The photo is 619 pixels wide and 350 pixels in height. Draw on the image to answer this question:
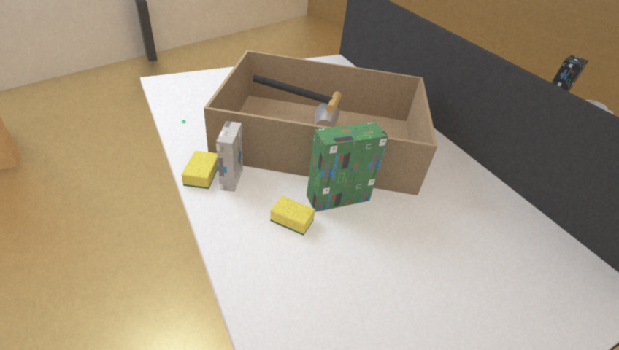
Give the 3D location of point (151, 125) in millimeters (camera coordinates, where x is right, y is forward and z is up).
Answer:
(-1137, 2611, 360)

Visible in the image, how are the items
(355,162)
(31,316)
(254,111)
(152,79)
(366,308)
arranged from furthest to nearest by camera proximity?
(31,316) > (152,79) > (254,111) > (355,162) > (366,308)

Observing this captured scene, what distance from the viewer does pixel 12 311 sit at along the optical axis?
1.51m

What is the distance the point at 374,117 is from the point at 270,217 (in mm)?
621

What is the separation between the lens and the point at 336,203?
3.056ft

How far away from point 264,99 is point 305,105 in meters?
0.15

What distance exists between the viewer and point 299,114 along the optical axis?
49.96 inches

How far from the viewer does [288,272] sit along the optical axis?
30.84 inches

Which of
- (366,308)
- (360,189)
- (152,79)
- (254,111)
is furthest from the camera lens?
(152,79)

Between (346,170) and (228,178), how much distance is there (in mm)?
299

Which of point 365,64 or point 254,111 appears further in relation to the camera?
point 365,64

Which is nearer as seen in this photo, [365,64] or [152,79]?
[152,79]

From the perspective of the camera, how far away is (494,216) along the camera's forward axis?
3.219 ft

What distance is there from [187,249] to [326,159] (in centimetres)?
127.7

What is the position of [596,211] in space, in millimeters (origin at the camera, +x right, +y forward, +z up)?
(700, 887, -88)

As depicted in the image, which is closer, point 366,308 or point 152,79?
point 366,308

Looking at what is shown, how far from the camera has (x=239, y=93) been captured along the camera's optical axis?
1.20m

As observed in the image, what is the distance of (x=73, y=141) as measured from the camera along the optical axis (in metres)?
2.38

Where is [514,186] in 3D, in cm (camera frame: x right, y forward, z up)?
(60.4, 106.6, -3.3)

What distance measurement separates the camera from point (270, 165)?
102.0cm

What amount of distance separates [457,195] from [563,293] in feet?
1.10

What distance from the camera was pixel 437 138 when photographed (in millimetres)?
1249

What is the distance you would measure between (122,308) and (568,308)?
5.273 ft
